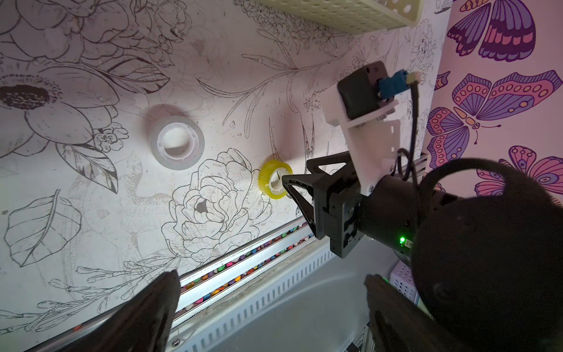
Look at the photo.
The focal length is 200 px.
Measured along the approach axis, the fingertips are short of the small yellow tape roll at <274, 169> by 16.8 centimetres.
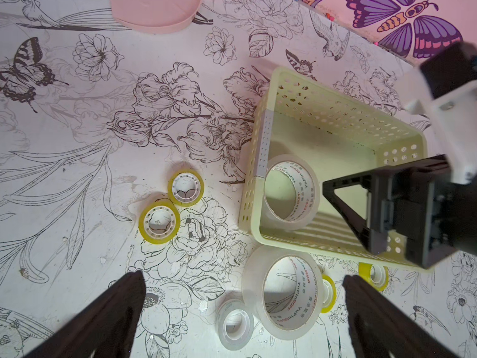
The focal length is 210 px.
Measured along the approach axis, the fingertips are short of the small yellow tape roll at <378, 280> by 17.6 centimetres.
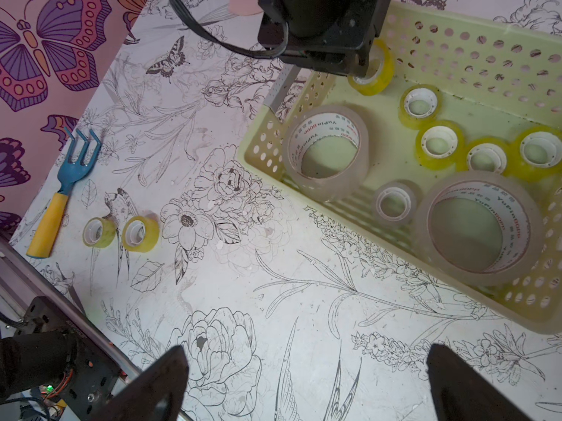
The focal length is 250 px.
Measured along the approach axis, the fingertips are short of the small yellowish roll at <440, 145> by 22.9 centimetres.
